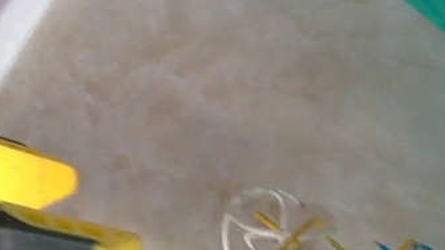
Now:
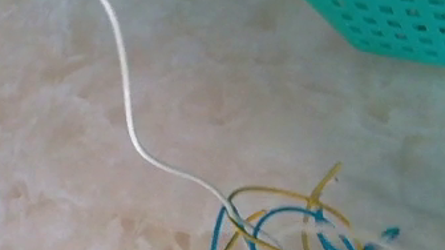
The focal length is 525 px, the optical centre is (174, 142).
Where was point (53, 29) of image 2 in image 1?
[150, 10]
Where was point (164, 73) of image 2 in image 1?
[257, 50]
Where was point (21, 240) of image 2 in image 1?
[125, 208]
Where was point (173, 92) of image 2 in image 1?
[266, 68]
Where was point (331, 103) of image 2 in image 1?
[427, 76]
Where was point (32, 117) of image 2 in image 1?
[132, 94]
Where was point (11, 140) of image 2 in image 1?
[113, 116]
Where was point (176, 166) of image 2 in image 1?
[269, 140]
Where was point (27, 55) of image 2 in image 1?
[126, 35]
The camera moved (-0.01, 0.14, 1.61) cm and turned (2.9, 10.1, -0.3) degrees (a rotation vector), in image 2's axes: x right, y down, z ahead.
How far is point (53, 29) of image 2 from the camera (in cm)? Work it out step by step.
Match in image 1: (150, 10)
Lens distortion: small
With the camera's turn undone = (150, 10) rotated by (-2.9, -10.1, 0.3) degrees = (57, 35)
Shift in y = 35 - 29 = 6 px, too small to triangulate
Estimated depth ≈ 41.4 cm
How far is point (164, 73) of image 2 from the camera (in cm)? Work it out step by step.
Match in image 1: (257, 50)
Lens distortion: small
With the camera's turn undone = (257, 50) rotated by (-2.9, -10.1, 0.3) degrees = (164, 78)
Shift in y = 78 - 73 = 5 px, too small to triangulate
Estimated depth ≈ 33.4 cm
